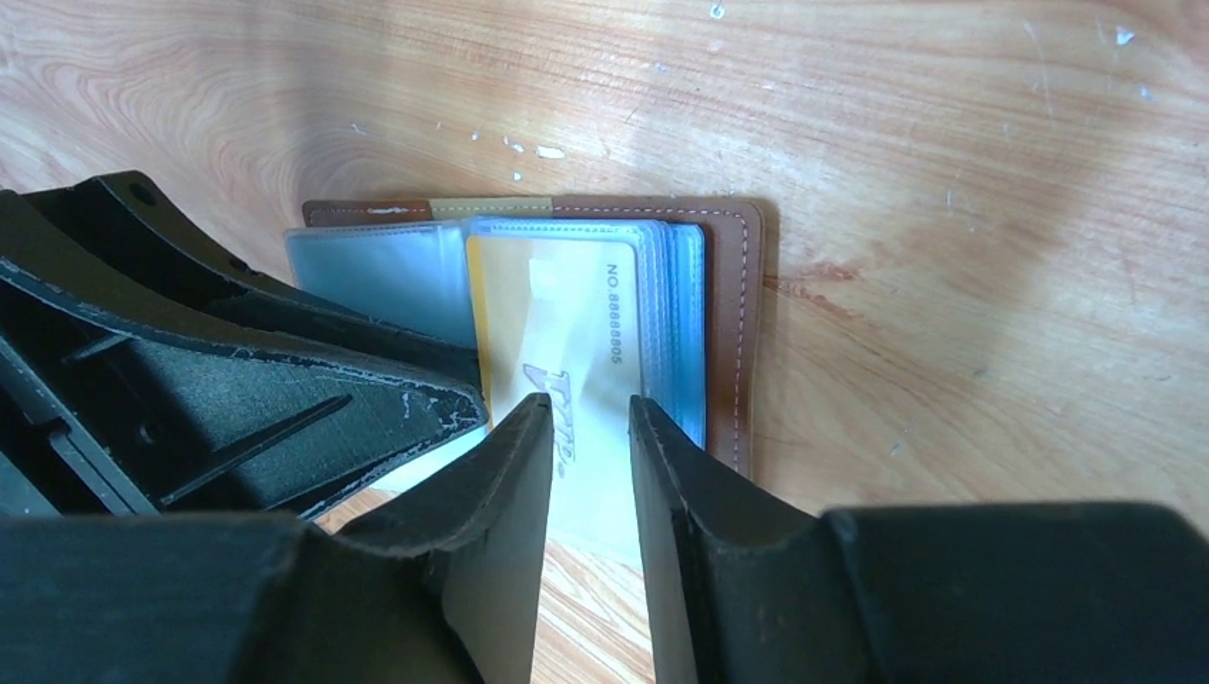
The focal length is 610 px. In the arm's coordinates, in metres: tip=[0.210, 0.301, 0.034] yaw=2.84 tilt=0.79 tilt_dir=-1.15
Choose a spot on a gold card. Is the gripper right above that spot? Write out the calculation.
Gold card: at (552, 285)
Spot straight below the gripper: (598, 398)
Offset right in the picture ≈ -0.014 m
Offset up in the picture ≈ 0.028 m
Picture right, in the arm's axes = (cos(yaw), sin(yaw)) = (cos(2.84), sin(2.84)) = (-0.955, 0.297)
Picture up, in the arm's axes = (-sin(yaw), cos(yaw)) = (-0.297, -0.955)
Move = offset right · picture right + offset up · picture up = -0.014 · (-0.955, 0.297) + 0.028 · (-0.297, -0.955) = (0.005, -0.031) m
New position = tip + move = (0.210, 0.301) + (0.005, -0.031) = (0.215, 0.270) m
Distance to move = √(0.005² + (-0.031)²) = 0.031 m
Lined up (within 0.02 m)? 0.031 ≥ 0.02, so no
